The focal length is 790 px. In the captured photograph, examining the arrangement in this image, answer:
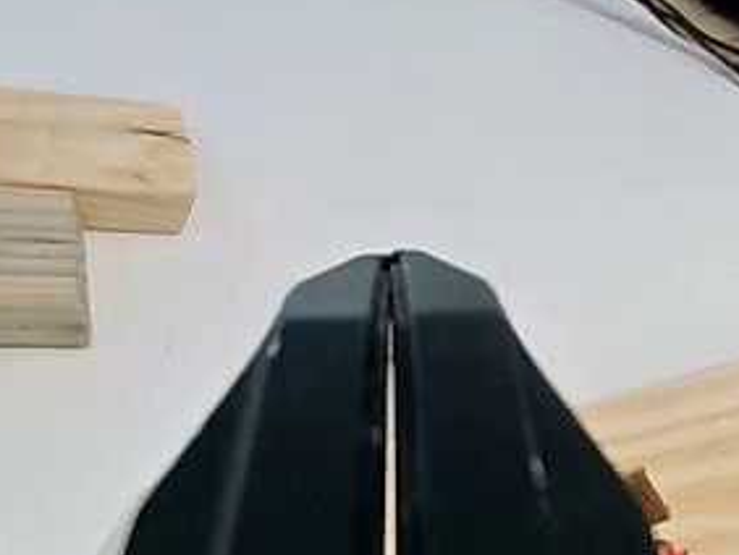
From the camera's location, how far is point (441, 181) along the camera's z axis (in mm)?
270

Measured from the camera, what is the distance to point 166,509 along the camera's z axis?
0.067 m

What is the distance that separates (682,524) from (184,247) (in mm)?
147

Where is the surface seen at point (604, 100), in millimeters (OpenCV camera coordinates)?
(98, -74, 324)

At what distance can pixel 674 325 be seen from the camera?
0.838 ft

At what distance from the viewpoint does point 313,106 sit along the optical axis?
278 mm

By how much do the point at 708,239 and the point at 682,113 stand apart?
0.074 meters

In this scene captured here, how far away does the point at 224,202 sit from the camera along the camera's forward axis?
0.242 metres

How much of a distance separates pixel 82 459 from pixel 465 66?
20.8cm

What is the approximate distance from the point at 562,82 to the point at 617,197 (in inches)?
2.56

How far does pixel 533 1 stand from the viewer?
359 millimetres

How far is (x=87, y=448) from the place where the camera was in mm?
189

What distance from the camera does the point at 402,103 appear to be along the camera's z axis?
0.290m

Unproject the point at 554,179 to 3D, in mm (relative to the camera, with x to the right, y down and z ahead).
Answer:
(67, -36, 285)

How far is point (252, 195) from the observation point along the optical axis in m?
0.247

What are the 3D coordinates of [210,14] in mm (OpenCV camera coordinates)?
(-60, -99, 295)
